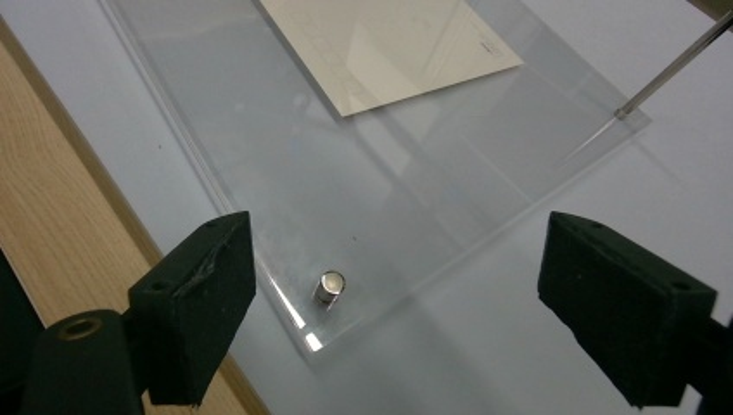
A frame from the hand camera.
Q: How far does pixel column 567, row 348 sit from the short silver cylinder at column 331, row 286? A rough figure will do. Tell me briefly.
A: Somewhere around 10 cm.
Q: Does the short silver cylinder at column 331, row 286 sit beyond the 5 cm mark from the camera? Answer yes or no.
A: yes
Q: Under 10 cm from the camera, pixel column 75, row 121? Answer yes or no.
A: no
